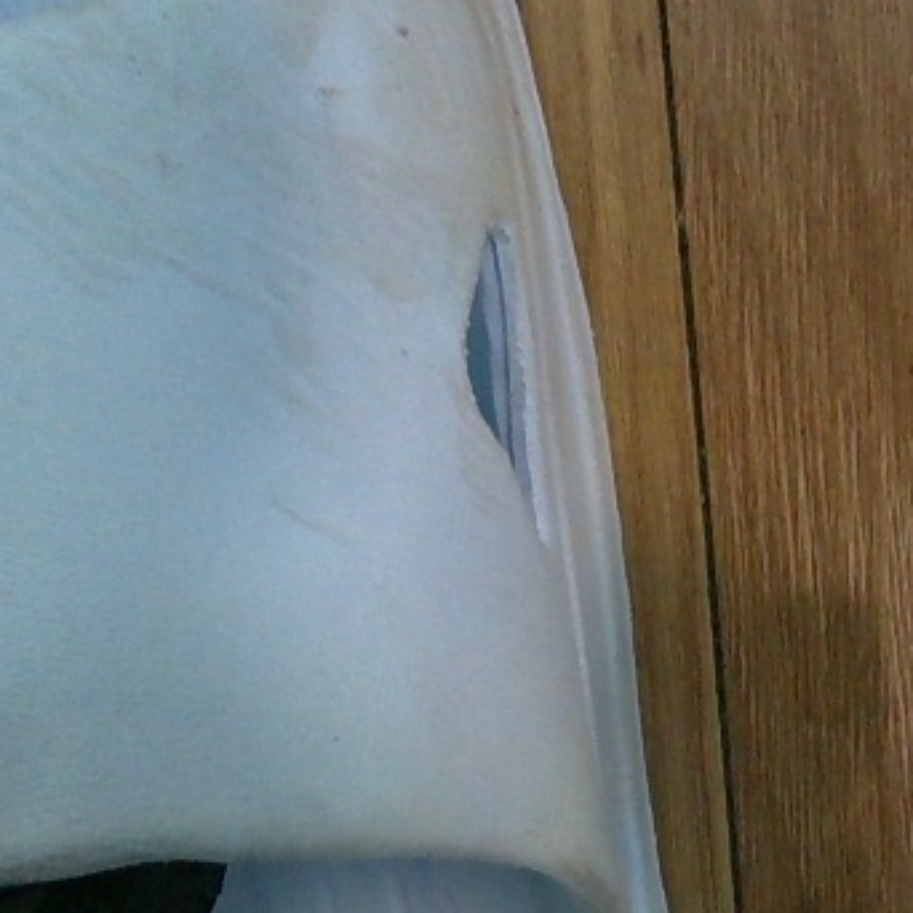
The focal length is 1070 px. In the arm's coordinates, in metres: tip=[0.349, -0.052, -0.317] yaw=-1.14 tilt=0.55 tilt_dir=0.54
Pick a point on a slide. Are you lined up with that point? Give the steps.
Slide: at (113, 471)
Spot straight below the gripper: (650, 687)
Offset right in the image ≈ -0.039 m
Offset up in the image ≈ 0.022 m
Image right, in the arm's axes = (cos(yaw), sin(yaw)) = (cos(-1.14), sin(-1.14)) = (0.418, -0.909)
Image up, in the arm's axes = (-sin(yaw), cos(yaw)) = (0.909, 0.418)
Move = offset right × image right + offset up × image up = -0.039 × (0.418, -0.909) + 0.022 × (0.909, 0.418) = (0.004, 0.045) m
Target = tip + move = (0.349, -0.052) + (0.004, 0.045) = (0.353, -0.007) m
Distance to move = √(0.004² + 0.045²) = 0.045 m
Lined up (within 0.02 m)? 0.045 ≥ 0.02, so no
